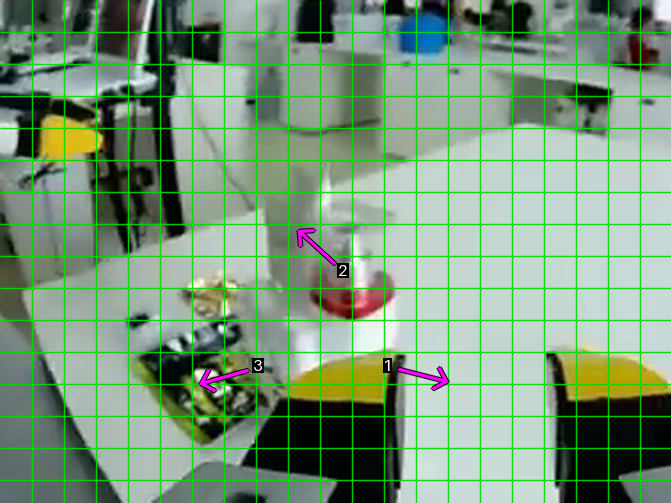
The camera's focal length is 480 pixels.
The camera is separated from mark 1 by 14.1 inches.
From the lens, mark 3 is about 14.4 inches away.
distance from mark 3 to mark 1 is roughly 7.5 inches
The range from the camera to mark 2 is 10.5 inches.
